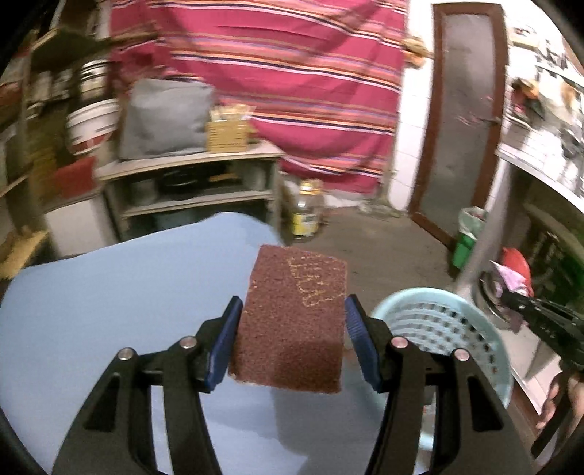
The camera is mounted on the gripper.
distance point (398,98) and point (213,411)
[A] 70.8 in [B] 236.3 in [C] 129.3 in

A

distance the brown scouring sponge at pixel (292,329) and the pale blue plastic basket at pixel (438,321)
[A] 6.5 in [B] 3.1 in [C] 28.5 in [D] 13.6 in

D

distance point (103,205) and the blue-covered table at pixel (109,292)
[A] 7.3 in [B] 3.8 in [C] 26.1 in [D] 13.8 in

C

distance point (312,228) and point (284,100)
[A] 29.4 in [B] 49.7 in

A

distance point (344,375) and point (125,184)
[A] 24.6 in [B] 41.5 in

B

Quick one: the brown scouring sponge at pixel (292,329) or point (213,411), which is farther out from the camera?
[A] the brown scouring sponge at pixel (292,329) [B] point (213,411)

B

